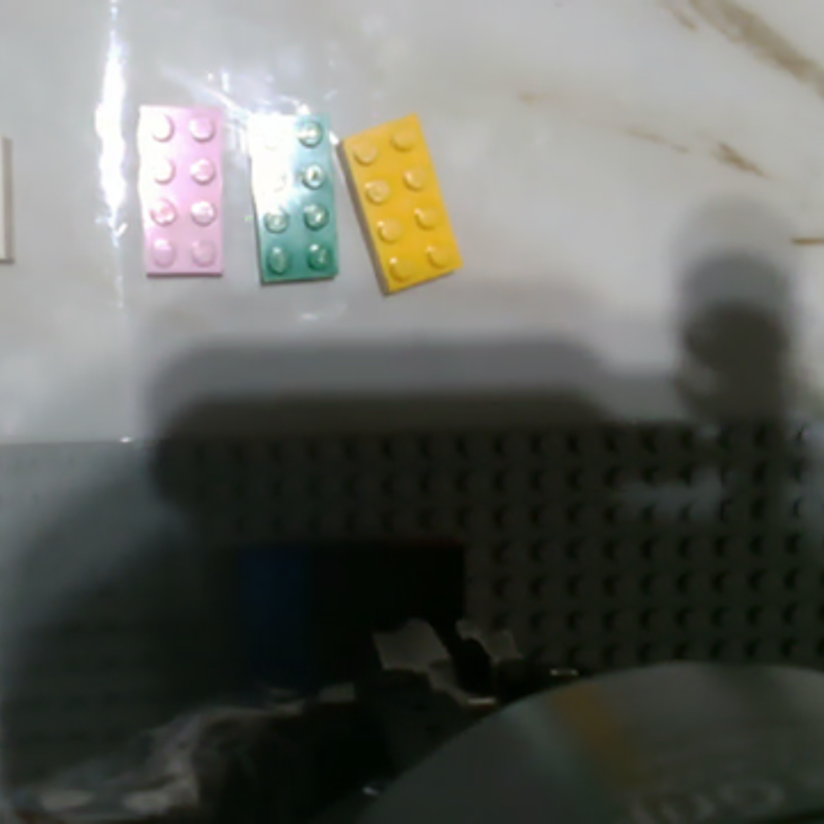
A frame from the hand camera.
Query: What's the depth to the pink brick (centimetres)? Use a full sentence.
Result: The photo places the pink brick at a depth of 20.6 centimeters.
Query: Please, the length of the orange-yellow block (centimetres)? Use a full sentence.
Result: The span of the orange-yellow block along its longest direction is 3.2 centimeters.
Query: I'm wondering how far the pink brick near column 181, row 133 is from the orange-yellow block near column 385, row 152. Measure in centimetres. Use a full sentence.
Result: A string stretched from the orange-yellow block near column 385, row 152 to the pink brick near column 181, row 133 would measure 4.1 centimeters.
Query: How wide should I open the fingers to get around the orange-yellow block (centimetres)? Use a full sentence.
Result: The width across the orange-yellow block works out to 1.7 centimeters.
